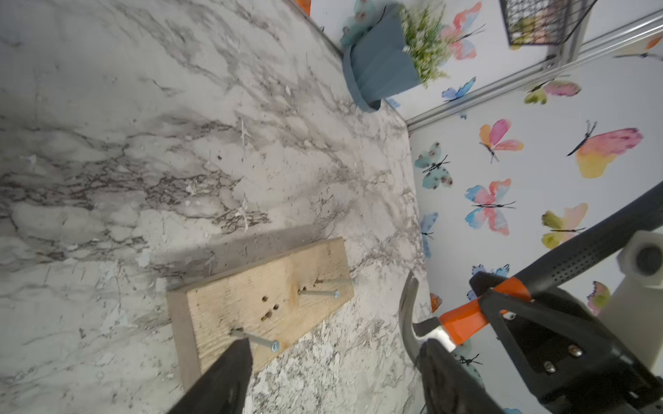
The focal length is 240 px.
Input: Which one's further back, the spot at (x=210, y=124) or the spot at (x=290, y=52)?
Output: The spot at (x=290, y=52).
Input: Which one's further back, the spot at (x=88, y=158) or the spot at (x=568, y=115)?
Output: The spot at (x=568, y=115).
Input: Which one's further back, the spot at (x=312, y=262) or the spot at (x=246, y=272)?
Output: The spot at (x=312, y=262).
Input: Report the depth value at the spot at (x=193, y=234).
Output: Approximately 21.6 cm.
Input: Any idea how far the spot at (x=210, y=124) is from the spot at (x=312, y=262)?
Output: Approximately 17.4 cm.
